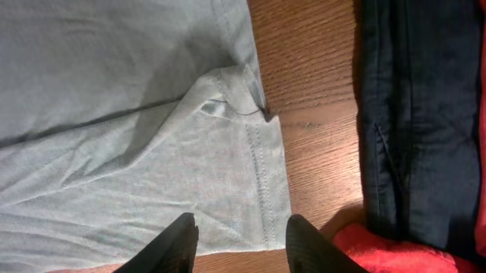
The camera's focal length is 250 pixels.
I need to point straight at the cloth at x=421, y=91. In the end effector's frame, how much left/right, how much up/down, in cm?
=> You'd move 10.3 cm right and 3.6 cm up.
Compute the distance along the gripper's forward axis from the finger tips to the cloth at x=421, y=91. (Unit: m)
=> 0.067 m ahead.
